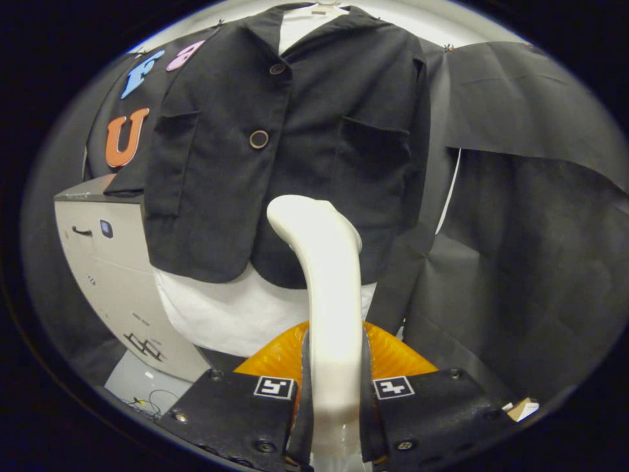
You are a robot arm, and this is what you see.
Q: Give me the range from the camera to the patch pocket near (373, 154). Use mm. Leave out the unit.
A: 240
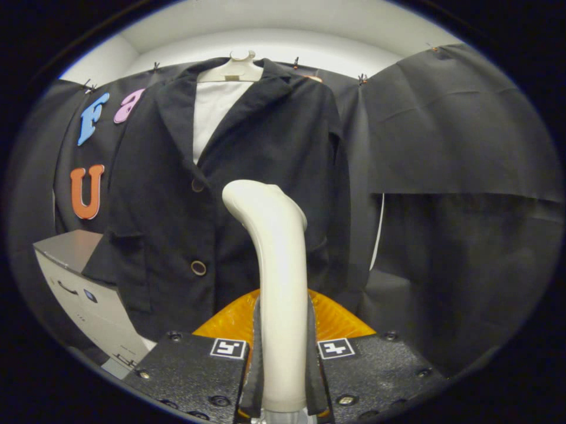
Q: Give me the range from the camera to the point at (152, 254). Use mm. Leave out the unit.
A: 219
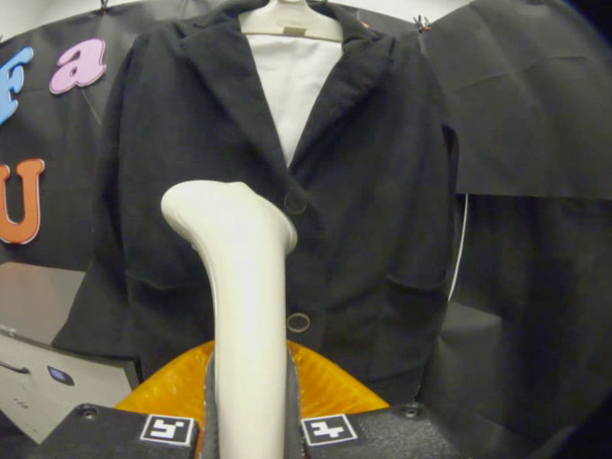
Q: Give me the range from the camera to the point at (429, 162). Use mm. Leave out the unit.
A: 294
